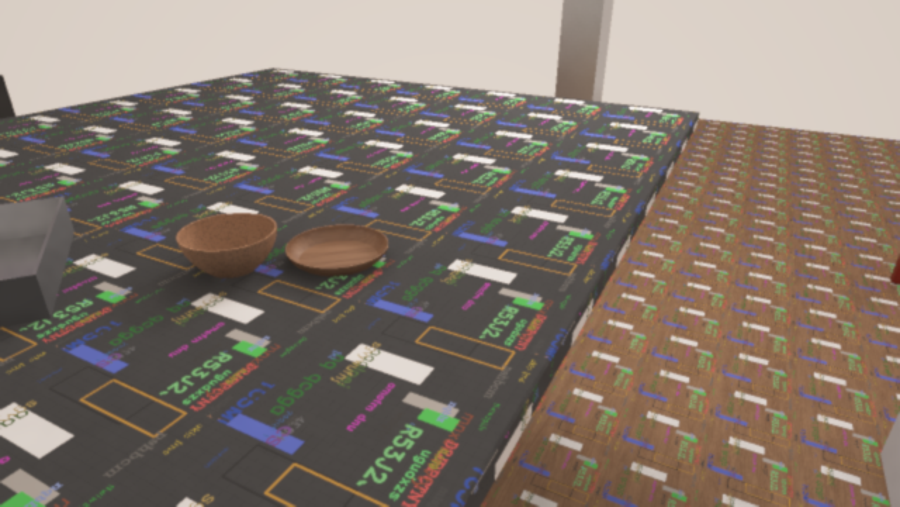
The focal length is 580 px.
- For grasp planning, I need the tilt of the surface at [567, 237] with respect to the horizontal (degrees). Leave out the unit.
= 0
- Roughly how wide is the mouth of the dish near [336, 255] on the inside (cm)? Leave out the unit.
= 10.0
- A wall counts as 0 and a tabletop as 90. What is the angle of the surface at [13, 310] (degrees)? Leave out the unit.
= 0
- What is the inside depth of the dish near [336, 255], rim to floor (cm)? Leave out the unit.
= 1.4
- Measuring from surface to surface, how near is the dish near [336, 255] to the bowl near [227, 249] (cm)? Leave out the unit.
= 1.2
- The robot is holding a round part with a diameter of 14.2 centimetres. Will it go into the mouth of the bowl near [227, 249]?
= No
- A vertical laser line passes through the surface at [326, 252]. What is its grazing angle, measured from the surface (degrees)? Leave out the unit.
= 90
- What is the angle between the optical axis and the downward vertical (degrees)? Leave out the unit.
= 64
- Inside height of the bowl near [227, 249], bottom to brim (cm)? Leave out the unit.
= 3.5
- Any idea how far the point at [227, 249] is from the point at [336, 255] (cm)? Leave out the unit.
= 11.3
